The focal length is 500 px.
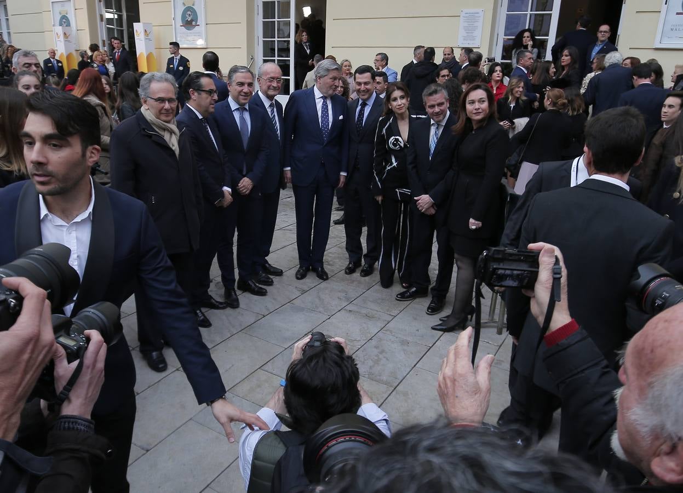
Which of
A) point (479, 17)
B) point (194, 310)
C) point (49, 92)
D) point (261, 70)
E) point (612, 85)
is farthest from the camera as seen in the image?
point (479, 17)

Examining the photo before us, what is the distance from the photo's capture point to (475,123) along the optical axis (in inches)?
148

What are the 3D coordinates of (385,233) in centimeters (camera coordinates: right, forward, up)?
(43, 478, 13)

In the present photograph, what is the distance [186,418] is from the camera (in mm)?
2957

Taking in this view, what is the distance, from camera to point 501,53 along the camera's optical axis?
8.81 metres

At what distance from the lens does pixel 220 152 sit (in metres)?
4.14

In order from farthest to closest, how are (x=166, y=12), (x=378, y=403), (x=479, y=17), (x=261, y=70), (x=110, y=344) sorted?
(x=166, y=12) → (x=479, y=17) → (x=261, y=70) → (x=378, y=403) → (x=110, y=344)

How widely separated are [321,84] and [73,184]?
338cm

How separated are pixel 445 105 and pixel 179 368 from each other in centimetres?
292

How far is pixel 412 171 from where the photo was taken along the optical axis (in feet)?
14.2

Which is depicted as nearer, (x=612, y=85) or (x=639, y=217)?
(x=639, y=217)

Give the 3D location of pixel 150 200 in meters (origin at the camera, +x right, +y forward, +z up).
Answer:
(-1.29, 3.36, 0.31)

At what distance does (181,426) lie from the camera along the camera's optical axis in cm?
288

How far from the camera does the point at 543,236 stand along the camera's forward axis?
7.35 feet

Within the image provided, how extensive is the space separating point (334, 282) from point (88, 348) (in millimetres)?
3833

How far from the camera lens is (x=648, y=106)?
5.57 metres

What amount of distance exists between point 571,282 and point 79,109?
2.08m

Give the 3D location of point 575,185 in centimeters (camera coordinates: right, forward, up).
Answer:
(107, 227, 28)

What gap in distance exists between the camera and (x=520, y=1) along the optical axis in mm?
8547

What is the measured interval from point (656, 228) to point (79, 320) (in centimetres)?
213

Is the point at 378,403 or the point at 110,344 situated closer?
the point at 110,344

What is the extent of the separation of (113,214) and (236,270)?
3473 mm
